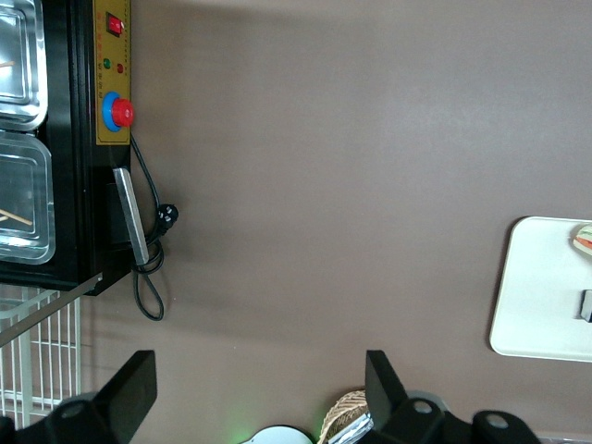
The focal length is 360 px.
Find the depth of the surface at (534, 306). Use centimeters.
About 60.6 centimeters.
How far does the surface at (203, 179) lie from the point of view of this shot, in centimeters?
Its depth is about 59.3 centimeters.
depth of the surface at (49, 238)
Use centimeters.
Its depth is about 48.3 centimeters.
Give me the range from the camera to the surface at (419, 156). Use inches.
I'd estimate 22.3 inches.
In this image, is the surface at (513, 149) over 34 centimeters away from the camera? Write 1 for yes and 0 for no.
1
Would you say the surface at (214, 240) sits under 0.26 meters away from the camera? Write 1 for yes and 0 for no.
0
